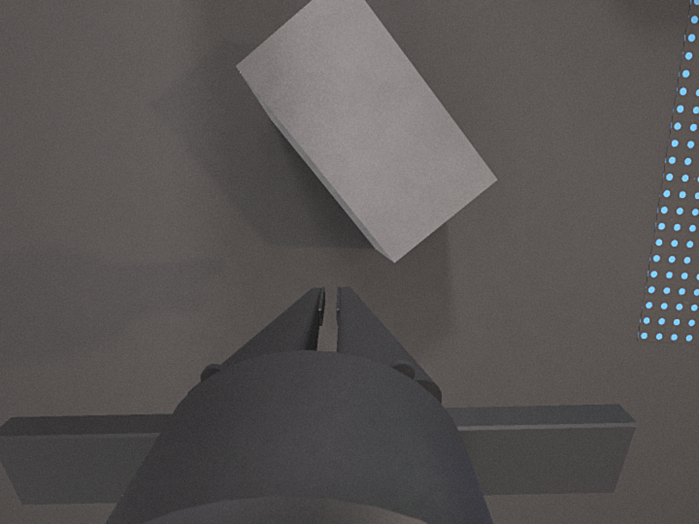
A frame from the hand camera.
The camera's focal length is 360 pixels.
- Find the distance between the block at (365, 123) and the camera. Roughly is fine. Say it as you would aloud.
- Fifteen centimetres
- Between the block at (365, 123) and the point at (186, 159), how far is it? Roughly is fine. Say it as you would aloud.
- Thirteen centimetres
- Next: depth of the point at (671, 250) minus depth of the point at (418, 147). Roughly is fine. Say it as you would aloud.
- Nine centimetres
